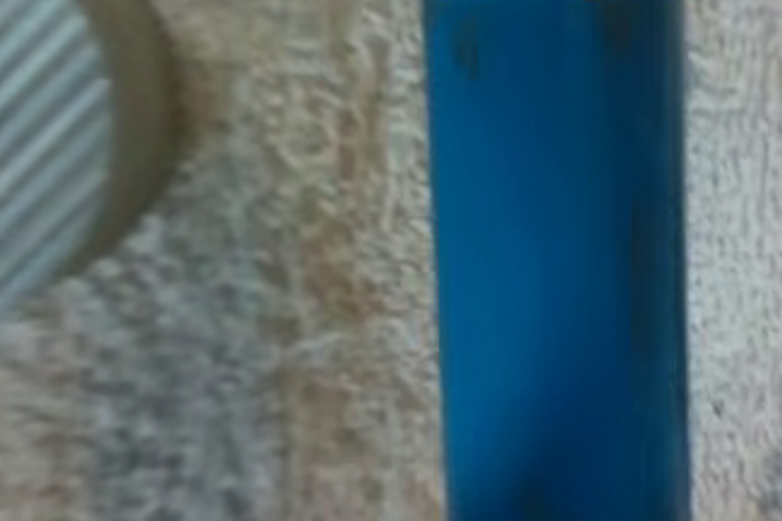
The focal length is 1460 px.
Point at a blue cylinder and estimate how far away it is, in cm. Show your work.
Pixel: (555, 68)
Edges: (442, 375), (684, 371)
Apparent span = sqrt((684 - 442)^2 + (375 - 371)^2) = 242 px
Real span ≈ 1.4 cm
Depth = focal length * real span / apparent span = 1460 * 1.4 / 242 = 8.4 cm
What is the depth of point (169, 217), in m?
0.182
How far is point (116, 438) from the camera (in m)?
0.188
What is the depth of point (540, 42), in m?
0.078
